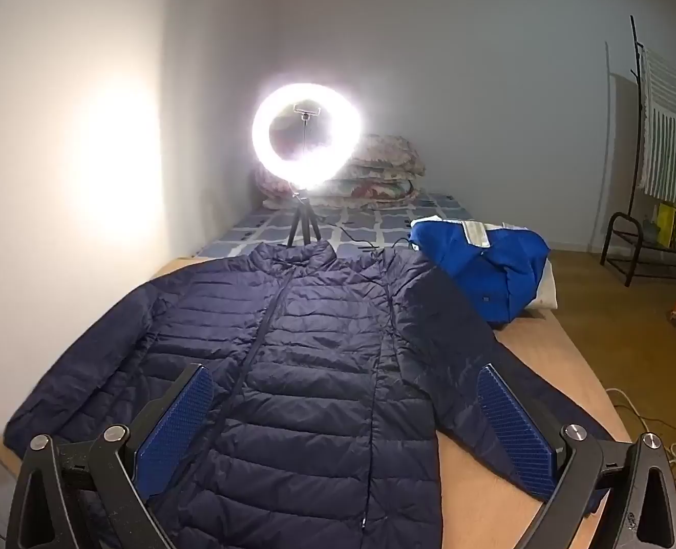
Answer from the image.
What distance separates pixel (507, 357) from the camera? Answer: Pixel (507, 357) has a depth from the camera of 0.429 meters.
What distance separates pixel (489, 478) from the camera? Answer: Pixel (489, 478) has a depth from the camera of 0.263 meters.
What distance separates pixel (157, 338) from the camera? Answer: Pixel (157, 338) has a depth from the camera of 0.502 meters.
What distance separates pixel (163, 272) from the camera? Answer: Pixel (163, 272) has a depth from the camera of 0.780 meters.
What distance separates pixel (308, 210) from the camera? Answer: Pixel (308, 210) has a depth from the camera of 0.847 meters.
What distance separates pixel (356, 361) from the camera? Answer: Pixel (356, 361) has a depth from the camera of 0.442 meters.
